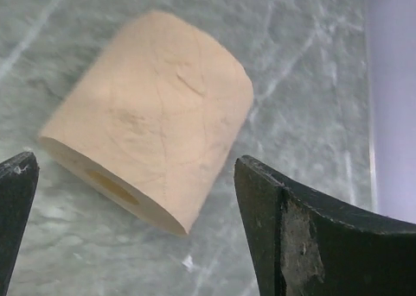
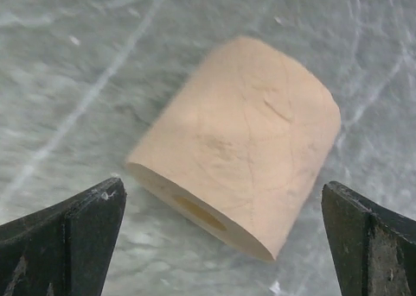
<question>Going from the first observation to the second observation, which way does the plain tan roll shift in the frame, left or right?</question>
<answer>right</answer>
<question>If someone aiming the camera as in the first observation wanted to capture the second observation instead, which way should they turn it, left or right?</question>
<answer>left</answer>
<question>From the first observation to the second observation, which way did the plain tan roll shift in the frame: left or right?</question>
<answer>right</answer>
